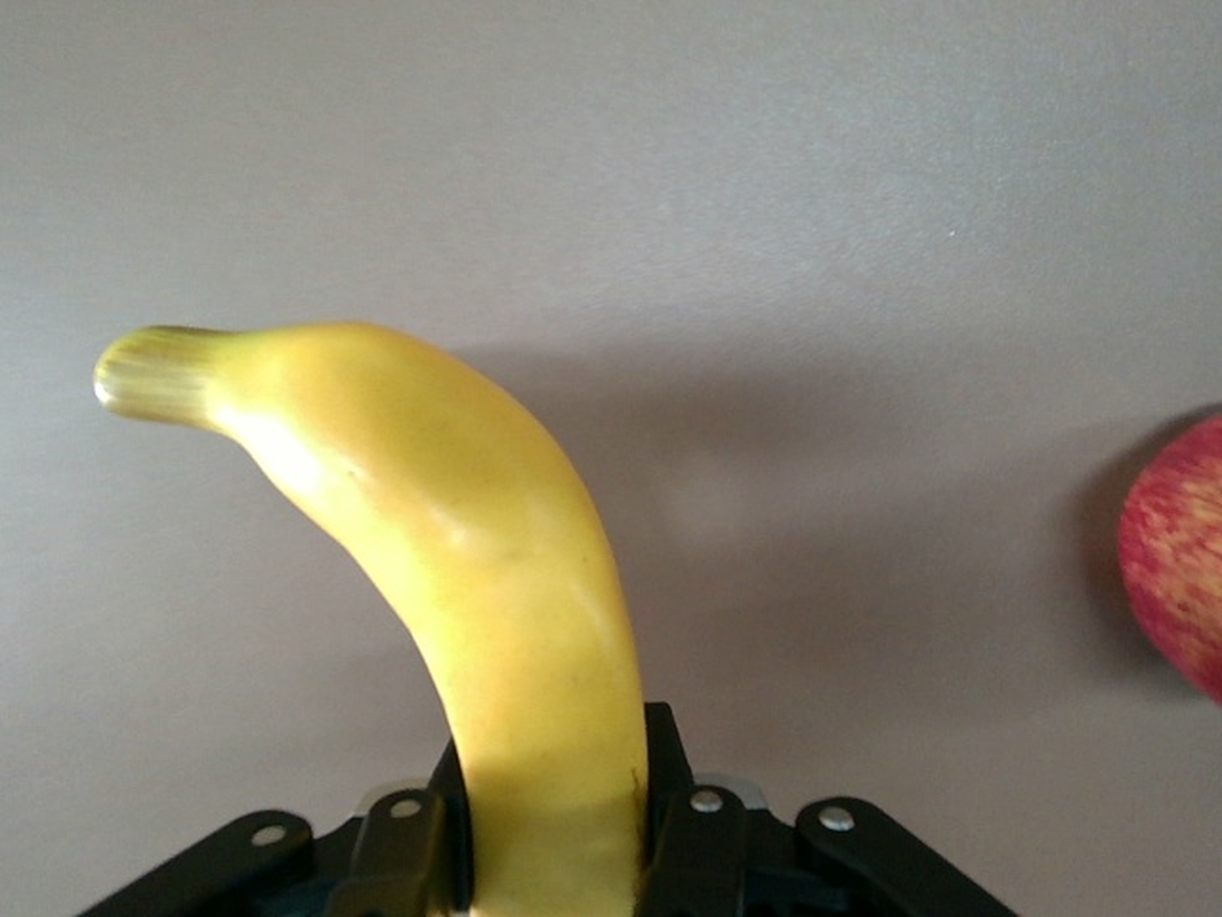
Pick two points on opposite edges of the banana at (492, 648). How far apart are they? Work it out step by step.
Physical size: about 10.8 cm
Edges: (262, 331), (642, 853)
Size in the image = sqrt((642 - 262)^2 + (853 - 331)^2) = 646 px
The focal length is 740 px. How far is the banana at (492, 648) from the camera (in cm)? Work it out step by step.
Distance = focal length * physical size / size in the image = 740 * 10.8 / 646 = 12.4 cm
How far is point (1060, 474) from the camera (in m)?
0.18
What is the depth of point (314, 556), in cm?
20.7
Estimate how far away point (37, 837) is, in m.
0.24
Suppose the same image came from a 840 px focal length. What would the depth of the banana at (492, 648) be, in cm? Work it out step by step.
Distance = focal length * physical size / size in the image = 840 * 10.8 / 646 = 14.0 cm
